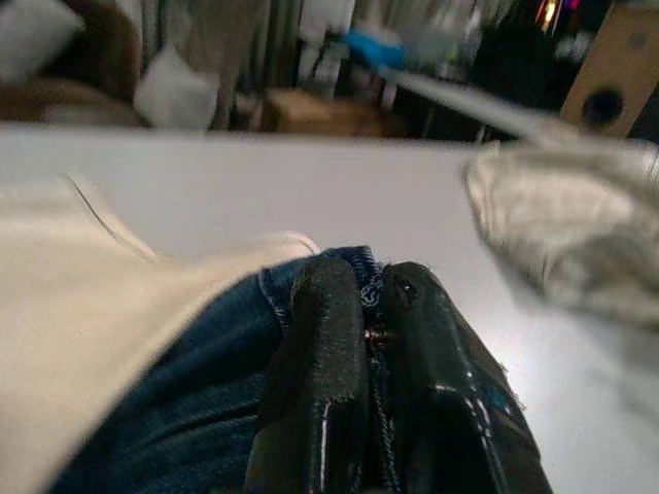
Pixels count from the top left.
Prompt: distance the surface at x=573, y=314 and the surface at x=110, y=258
Give it in mm. A rough figure will do.
Response: 391 millimetres

Prompt: what is distance of the surface at x=552, y=262 to the camera
Give it in mm. A rough figure will do.
Response: 395 millimetres

Prompt: Along the viewing direction, how far away is the surface at x=608, y=418, in mm? A rough figure will do.
Response: 282 millimetres

Prompt: Quick one: depth of the surface at x=51, y=220, in mm? A rough figure will do.
Response: 290 millimetres

Prompt: How much distance separates the camera from the surface at x=110, y=258, in mm? A rough figure will do.
Response: 293 millimetres

Prompt: How far is the surface at x=579, y=221 from the surface at x=389, y=386, in mm? A rough figure will do.
Response: 431 millimetres

